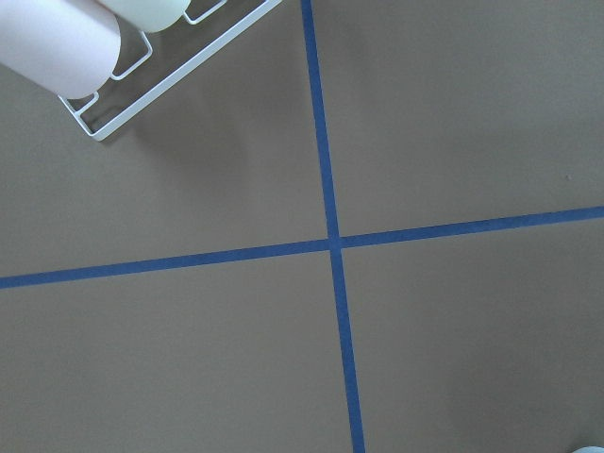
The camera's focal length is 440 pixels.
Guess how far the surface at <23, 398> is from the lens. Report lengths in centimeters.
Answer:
38.2 cm
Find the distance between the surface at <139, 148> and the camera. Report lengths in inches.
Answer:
15.9 in
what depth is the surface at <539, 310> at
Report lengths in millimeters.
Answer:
366 mm
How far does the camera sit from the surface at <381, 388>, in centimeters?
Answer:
36.6 cm
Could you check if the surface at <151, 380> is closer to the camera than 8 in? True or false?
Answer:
False
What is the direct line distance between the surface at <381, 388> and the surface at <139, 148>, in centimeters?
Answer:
30.2 cm
